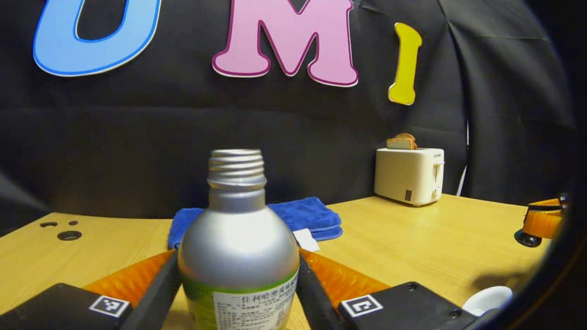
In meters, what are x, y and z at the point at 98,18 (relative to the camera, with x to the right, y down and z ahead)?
(-0.380, -0.347, 0.235)

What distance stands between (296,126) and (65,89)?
1.706 feet

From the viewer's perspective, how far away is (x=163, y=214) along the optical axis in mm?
417

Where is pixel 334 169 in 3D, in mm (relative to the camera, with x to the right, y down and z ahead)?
(105, 14, 571)

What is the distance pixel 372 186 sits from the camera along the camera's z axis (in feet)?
2.058

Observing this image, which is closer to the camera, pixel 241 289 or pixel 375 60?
pixel 241 289

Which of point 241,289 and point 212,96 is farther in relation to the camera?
point 212,96

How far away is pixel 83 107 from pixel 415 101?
2.665 feet

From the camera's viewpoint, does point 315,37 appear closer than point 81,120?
No

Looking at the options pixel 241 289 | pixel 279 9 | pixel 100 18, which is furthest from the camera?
pixel 279 9

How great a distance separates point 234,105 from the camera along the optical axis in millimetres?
428

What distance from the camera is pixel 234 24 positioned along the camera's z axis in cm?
37.5

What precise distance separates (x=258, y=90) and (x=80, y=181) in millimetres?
451

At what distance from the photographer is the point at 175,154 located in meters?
0.398

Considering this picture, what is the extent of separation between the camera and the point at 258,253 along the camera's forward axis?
8.8 centimetres

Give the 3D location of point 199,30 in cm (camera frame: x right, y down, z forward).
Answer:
(-17.4, -30.9, 35.1)

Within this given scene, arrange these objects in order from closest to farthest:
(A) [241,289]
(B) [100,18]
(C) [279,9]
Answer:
1. (A) [241,289]
2. (B) [100,18]
3. (C) [279,9]

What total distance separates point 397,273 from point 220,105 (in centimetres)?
44.3

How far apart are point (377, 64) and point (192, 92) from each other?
481 mm

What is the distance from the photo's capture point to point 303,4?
1.399 ft

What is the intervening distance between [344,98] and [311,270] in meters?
0.501

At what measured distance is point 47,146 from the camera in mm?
258

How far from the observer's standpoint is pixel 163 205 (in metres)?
0.410
